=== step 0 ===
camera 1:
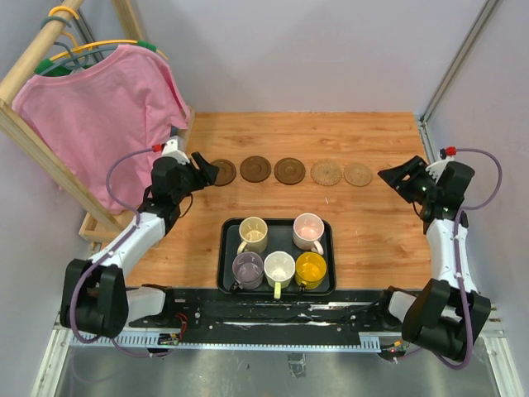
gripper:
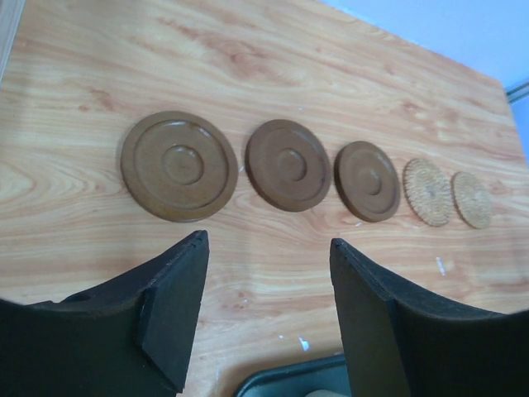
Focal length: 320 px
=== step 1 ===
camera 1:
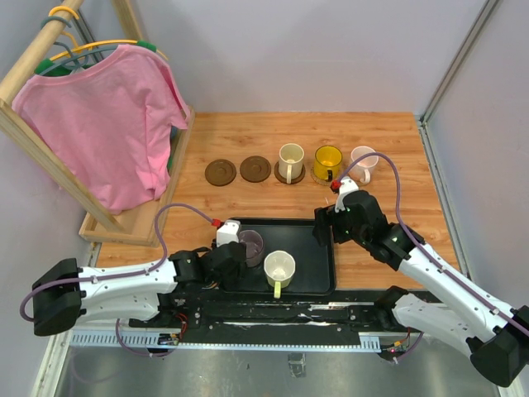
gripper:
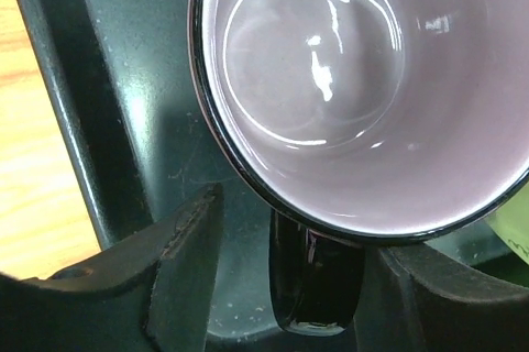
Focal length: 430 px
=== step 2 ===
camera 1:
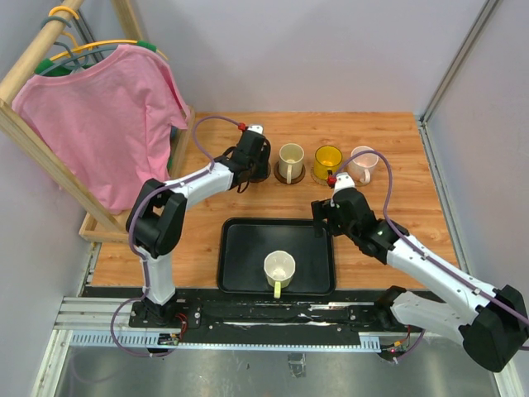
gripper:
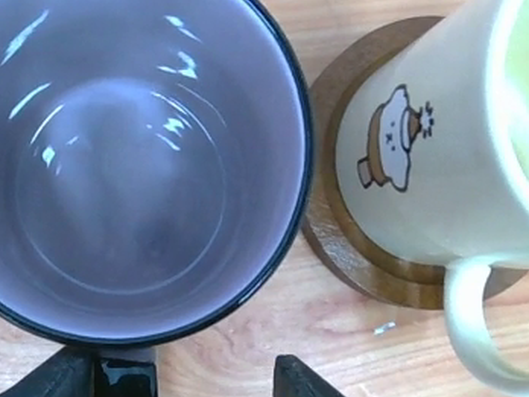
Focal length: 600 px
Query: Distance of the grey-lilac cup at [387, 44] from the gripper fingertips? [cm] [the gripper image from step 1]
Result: That's about 6.3 centimeters.
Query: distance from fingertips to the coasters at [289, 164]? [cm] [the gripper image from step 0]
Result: The coasters at [289, 164] is 23.0 centimeters away.
